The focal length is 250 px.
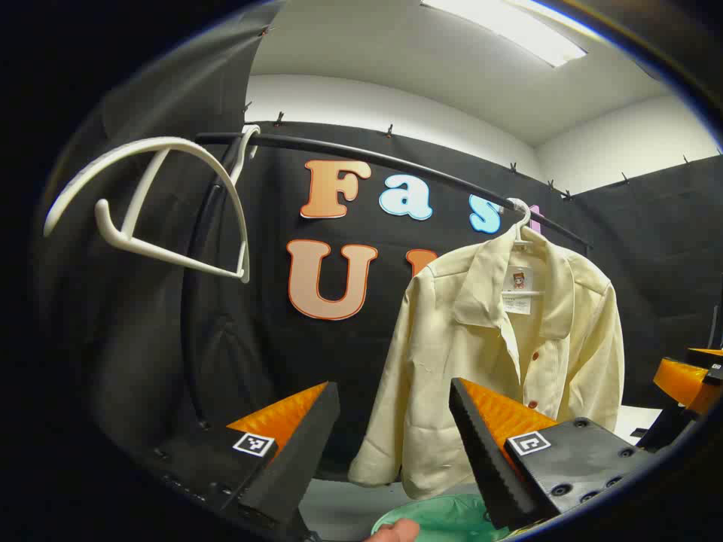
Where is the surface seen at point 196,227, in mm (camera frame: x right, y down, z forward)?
(-160, -47, 189)

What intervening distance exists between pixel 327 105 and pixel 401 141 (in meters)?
0.868

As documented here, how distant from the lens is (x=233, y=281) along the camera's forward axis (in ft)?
2.753

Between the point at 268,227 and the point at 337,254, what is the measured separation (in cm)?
30.8

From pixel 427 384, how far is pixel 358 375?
22.23 inches

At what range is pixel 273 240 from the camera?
89.1cm

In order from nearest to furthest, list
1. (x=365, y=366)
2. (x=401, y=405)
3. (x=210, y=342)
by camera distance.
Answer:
(x=401, y=405), (x=210, y=342), (x=365, y=366)

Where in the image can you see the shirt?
[508,361]

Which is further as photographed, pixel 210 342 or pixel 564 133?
pixel 564 133

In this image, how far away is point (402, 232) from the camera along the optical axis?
3.035 ft

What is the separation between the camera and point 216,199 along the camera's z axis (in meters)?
0.207

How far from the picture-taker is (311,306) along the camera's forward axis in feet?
2.809

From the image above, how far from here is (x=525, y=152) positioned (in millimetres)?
1903

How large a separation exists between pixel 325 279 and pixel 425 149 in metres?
0.875

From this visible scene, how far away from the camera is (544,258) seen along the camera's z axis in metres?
0.351

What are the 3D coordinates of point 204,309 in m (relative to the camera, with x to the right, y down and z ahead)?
(-0.549, 0.143, 0.698)

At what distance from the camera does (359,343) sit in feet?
2.801
